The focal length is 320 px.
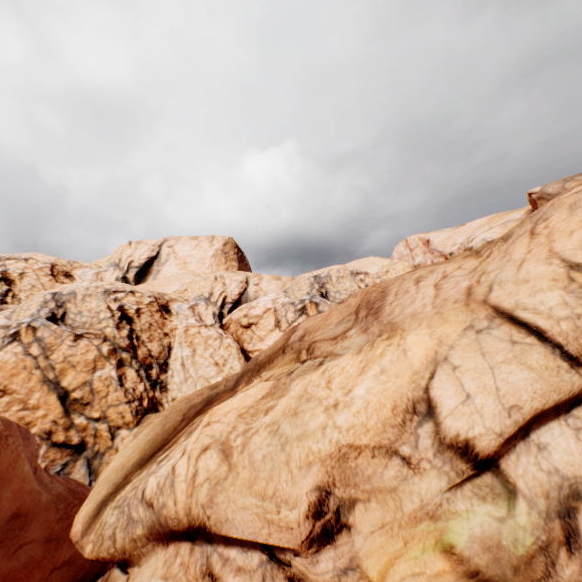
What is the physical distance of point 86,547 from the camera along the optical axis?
22.5 ft

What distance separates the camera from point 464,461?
491 centimetres

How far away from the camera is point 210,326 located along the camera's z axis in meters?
39.0

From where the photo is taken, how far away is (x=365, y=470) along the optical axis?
16.6ft

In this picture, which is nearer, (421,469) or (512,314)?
(421,469)

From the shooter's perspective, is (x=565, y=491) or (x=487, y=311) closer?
(x=565, y=491)

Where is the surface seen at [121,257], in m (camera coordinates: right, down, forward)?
(-39.05, -7.59, 72.41)

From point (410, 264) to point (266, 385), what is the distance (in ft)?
169

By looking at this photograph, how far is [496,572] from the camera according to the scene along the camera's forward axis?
4411 millimetres

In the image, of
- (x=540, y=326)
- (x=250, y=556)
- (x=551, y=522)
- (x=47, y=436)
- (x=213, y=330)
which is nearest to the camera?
(x=551, y=522)

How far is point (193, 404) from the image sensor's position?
10.2 metres

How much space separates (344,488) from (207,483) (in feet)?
7.24

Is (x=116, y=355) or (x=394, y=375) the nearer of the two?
(x=394, y=375)

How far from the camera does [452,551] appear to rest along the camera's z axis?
185 inches

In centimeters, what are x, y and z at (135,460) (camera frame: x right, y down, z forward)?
(-418, 457, 828)

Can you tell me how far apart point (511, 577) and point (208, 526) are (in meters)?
4.34

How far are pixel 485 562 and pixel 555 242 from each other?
591 cm

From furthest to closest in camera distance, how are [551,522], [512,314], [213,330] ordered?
[213,330], [512,314], [551,522]

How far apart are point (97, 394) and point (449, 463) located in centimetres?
2921

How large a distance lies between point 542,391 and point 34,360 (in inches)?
1285

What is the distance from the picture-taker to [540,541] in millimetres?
4354

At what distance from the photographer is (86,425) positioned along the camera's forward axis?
25659mm

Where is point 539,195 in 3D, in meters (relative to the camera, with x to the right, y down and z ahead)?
(24.68, -9.43, 32.91)
